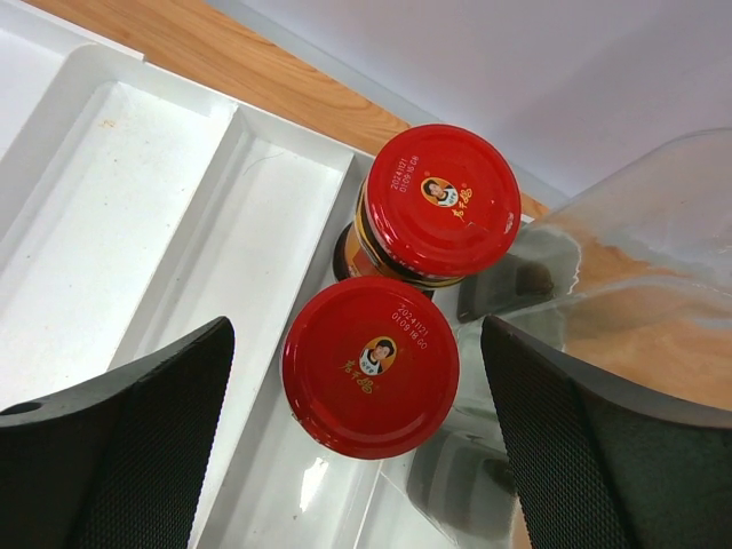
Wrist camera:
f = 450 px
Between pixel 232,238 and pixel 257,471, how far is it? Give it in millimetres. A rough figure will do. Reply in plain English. Best guess: 148 mm.
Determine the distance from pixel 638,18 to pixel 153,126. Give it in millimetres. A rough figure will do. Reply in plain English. About 296 mm apart.
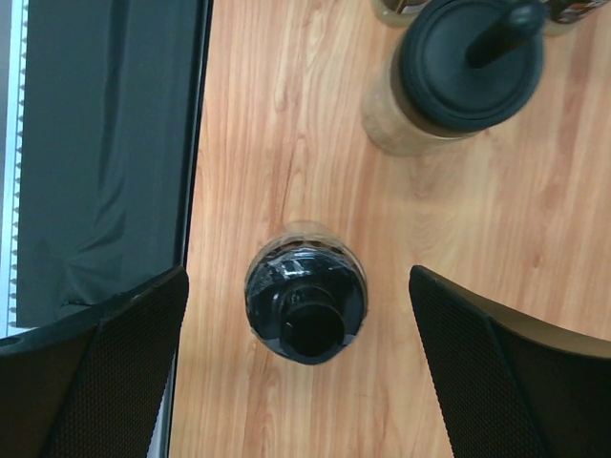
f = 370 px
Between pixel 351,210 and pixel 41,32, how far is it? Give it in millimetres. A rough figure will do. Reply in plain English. Best guess: 254 mm.
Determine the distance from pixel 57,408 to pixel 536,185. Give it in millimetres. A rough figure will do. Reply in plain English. About 304 mm apart.
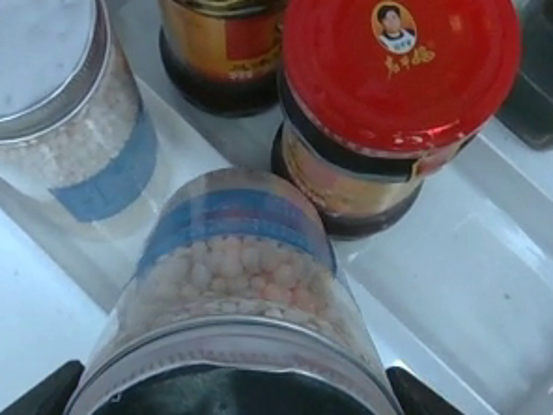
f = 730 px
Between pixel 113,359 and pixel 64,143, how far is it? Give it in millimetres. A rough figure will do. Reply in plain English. Best guess: 116 mm.
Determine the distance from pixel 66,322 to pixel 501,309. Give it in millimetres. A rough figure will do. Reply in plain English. About 194 mm apart.
